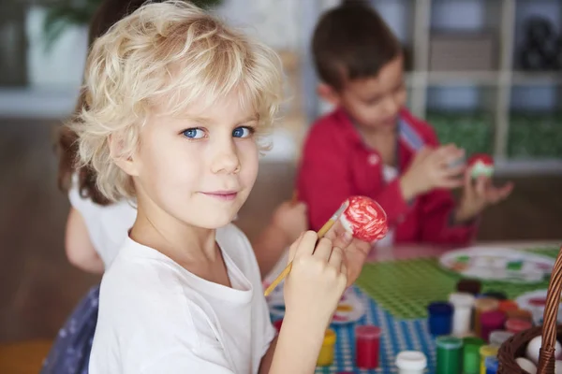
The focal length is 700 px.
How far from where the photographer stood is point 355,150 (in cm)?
208

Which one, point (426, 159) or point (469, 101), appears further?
point (469, 101)

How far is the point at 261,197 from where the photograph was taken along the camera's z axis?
15.1ft

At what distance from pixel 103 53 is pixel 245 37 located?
0.70 feet

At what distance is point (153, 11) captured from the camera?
1038 mm

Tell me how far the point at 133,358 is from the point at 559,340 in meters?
0.61

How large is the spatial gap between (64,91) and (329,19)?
600cm

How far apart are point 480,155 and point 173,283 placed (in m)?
1.19

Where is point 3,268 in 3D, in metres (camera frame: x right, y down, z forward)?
(-1.36, 0.40, 3.45)

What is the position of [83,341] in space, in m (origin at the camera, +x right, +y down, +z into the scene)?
(-0.33, 0.26, 1.17)

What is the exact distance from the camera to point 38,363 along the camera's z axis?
4.91 ft

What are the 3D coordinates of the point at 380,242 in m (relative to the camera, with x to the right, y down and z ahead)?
(0.28, 0.15, 1.94)

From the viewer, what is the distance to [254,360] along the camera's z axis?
45.5 inches

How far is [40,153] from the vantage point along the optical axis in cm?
582

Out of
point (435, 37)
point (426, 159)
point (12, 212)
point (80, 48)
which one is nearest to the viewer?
point (426, 159)

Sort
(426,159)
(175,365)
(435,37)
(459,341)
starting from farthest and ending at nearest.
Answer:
(435,37) → (426,159) → (459,341) → (175,365)

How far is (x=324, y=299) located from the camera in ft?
3.00

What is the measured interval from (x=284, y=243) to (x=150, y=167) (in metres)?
0.53

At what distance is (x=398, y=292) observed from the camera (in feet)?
4.92

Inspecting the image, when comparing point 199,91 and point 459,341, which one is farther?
point 459,341

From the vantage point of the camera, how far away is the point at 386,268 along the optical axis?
5.42 ft

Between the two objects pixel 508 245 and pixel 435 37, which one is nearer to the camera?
pixel 508 245

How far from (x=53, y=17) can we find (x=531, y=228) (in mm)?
4744
